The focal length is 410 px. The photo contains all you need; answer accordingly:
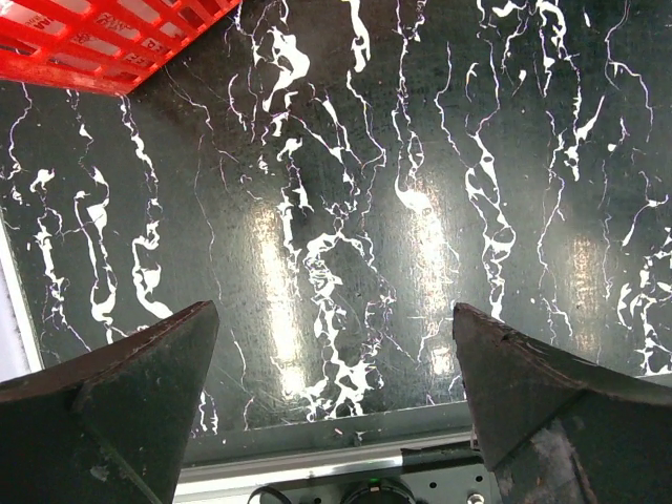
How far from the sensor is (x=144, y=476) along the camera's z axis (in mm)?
94

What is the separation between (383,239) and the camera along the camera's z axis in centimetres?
32.4

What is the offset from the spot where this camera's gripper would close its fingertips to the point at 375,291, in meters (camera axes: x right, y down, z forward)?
(0.032, 0.009, 0.182)

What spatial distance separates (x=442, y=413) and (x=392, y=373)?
61 millimetres

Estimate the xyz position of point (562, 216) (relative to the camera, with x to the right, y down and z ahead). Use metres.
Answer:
(0.179, -0.031, 0.323)

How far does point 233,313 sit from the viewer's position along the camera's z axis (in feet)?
1.086

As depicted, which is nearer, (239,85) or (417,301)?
(239,85)

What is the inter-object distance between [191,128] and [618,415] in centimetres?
31.2

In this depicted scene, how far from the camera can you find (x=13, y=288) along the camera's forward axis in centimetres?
32.3

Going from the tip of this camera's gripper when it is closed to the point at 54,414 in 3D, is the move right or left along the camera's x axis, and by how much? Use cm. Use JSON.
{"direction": "left", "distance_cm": 4.3}

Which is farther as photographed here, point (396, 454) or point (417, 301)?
point (396, 454)

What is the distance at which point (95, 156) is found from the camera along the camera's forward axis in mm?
308

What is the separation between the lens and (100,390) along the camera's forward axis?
7.7 cm

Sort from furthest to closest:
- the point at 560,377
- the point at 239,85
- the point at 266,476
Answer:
the point at 266,476, the point at 239,85, the point at 560,377

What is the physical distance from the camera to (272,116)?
12.04 inches

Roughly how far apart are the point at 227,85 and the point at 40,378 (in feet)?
0.889

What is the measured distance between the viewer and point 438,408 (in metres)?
0.352

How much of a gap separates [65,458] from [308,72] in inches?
11.39

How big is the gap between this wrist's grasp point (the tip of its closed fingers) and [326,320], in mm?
188

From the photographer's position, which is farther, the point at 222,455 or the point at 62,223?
the point at 222,455

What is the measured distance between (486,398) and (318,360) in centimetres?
23.7

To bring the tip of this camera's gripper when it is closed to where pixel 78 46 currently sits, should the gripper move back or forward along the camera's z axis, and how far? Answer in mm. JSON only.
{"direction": "forward", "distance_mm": 52}

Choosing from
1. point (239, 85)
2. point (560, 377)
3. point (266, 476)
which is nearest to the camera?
point (560, 377)

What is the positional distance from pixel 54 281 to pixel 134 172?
111 mm

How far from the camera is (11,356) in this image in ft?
1.085

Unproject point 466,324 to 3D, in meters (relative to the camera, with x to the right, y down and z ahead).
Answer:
(0.042, 0.022, 0.132)

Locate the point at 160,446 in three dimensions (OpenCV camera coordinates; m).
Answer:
(-0.045, 0.048, 0.102)
